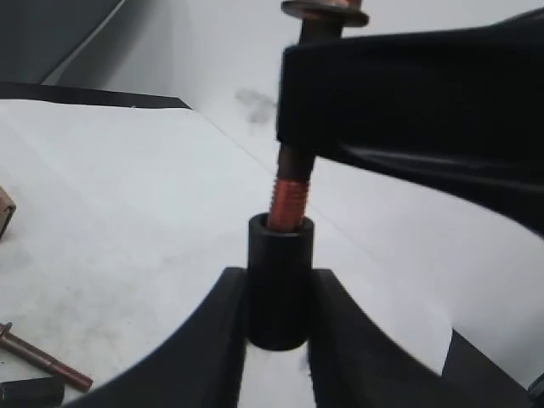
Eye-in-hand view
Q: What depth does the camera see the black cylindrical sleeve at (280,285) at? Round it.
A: The camera is separated from the black cylindrical sleeve at (280,285) by 10 centimeters.
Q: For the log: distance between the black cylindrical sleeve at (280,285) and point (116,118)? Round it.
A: A string stretched from the black cylindrical sleeve at (280,285) to point (116,118) would measure 58 centimeters.
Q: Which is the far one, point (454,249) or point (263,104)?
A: For point (454,249) versus point (263,104), the deeper object is point (263,104).
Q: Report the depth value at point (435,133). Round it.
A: Along the camera's viewing axis, point (435,133) is 9 centimeters out.
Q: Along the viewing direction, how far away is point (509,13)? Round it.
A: The distance between the lens and point (509,13) is 57 centimeters.
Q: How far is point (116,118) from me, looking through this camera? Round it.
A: Looking through the camera, point (116,118) is about 62 centimeters away.
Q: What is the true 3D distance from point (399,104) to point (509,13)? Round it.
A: Measured in 3D, the distance from point (399,104) to point (509,13) is 61 centimeters.
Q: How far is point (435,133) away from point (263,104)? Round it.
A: The straight-line distance between point (435,133) and point (263,104) is 69 centimeters.
